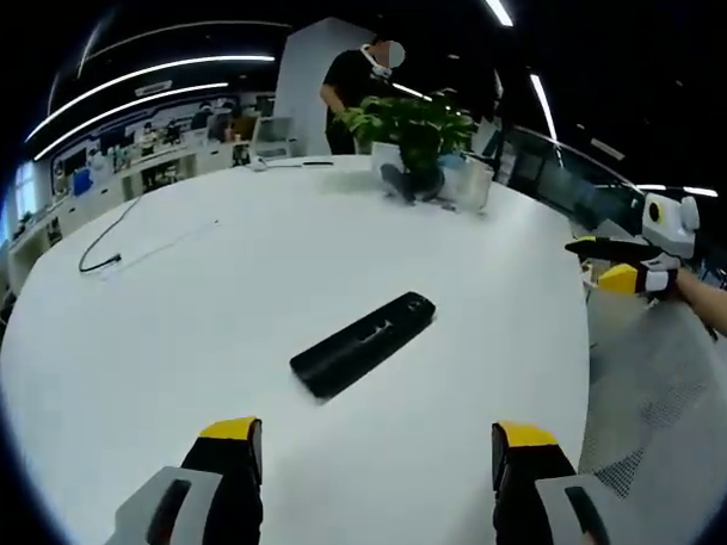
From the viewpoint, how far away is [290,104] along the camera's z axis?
2.479 m

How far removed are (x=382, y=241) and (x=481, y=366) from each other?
0.797 ft

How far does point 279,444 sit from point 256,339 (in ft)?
0.327

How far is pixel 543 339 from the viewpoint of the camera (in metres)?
0.242

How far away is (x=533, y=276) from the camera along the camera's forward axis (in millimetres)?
373

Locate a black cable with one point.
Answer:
[109, 261]

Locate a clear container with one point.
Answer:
(475, 185)

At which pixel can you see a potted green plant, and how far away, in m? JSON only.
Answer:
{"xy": [418, 131], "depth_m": 0.564}

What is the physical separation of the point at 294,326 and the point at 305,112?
290.4 centimetres

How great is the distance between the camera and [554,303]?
0.311 m

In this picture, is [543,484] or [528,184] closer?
[543,484]

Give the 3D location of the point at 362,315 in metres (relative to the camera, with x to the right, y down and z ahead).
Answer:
(-0.001, 0.043, 0.249)

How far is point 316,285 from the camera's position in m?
0.282

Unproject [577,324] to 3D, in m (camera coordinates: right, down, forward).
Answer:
(0.318, 0.070, 0.272)

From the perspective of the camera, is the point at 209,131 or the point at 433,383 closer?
the point at 433,383

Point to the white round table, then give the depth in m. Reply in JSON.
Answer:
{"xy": [201, 301], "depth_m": 0.236}

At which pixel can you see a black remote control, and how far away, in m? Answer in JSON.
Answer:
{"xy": [363, 344], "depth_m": 0.204}

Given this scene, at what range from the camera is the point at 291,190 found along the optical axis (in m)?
0.582

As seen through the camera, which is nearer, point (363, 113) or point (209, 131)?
point (363, 113)

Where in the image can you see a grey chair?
(666, 408)

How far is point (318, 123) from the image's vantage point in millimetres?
2310

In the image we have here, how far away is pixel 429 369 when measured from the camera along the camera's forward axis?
20.0 cm

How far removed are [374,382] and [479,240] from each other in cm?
38.5
